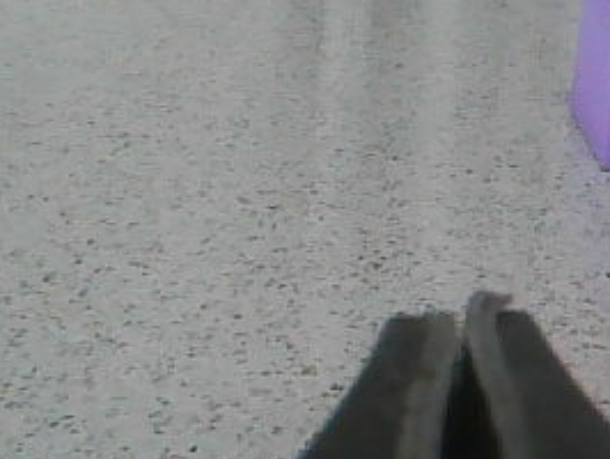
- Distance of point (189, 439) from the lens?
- Close to 26.3 cm.
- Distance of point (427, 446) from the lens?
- Close to 9.1 cm.
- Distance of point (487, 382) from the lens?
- Close to 10.2 cm.
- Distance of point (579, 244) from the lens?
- Close to 34.3 cm.
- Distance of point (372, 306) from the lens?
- Close to 31.1 cm.
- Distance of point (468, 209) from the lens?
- Close to 36.4 cm.
